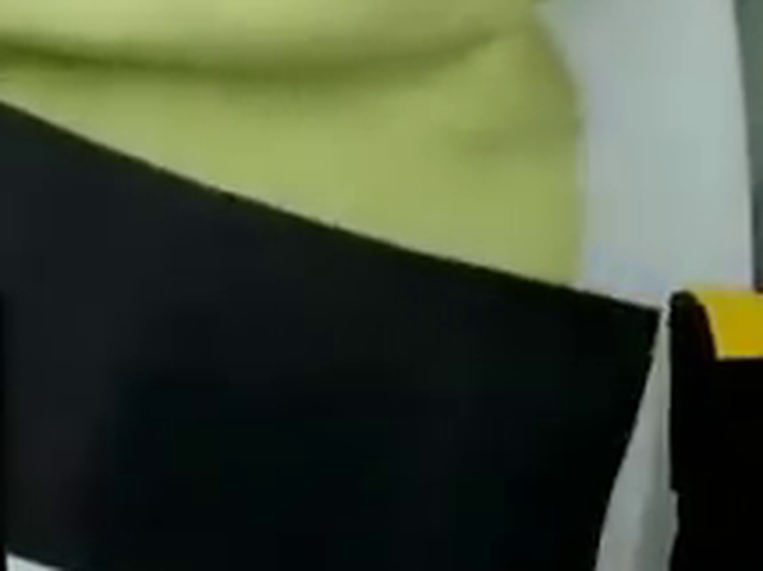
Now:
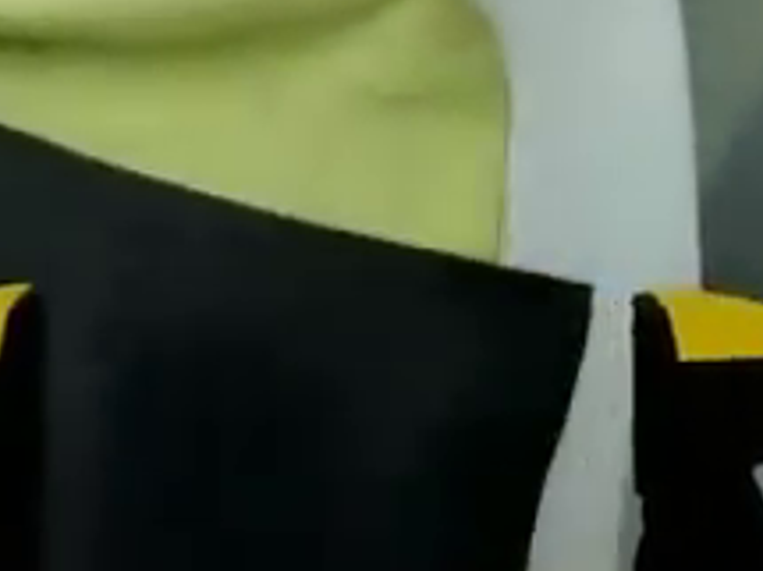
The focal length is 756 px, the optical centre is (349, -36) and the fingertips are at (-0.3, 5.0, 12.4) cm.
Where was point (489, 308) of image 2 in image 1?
[551, 323]
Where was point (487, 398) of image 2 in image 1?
[550, 407]
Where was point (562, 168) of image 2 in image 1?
[632, 208]
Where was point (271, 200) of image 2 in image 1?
[363, 226]
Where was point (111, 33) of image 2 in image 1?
[206, 60]
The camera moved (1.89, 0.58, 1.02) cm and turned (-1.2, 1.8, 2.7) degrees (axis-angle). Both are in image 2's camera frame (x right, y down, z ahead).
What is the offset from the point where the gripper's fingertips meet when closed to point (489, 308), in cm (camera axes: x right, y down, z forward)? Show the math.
Same point in image 1: (551, 323)
Lens distortion: too large to triangulate
Estimated depth ≈ 15.4 cm
Right of the camera ≈ 3.1 cm
Down from the camera ≈ 7.7 cm
Offset = (right, down, depth) - fingertips = (3.1, 7.7, 15.4) - (-0.3, 5.0, 12.4) = (3.4, 2.7, 3.0) cm
Between the fingers? no
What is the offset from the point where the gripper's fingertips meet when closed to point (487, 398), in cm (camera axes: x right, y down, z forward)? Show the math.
Same point in image 1: (550, 407)
Lens distortion: too large to triangulate
Estimated depth ≈ 14.0 cm
Right of the camera ≈ 3.0 cm
Down from the camera ≈ 9.3 cm
Offset = (right, down, depth) - fingertips = (3.0, 9.3, 14.0) - (-0.3, 5.0, 12.4) = (3.3, 4.3, 1.6) cm
Between the fingers? no
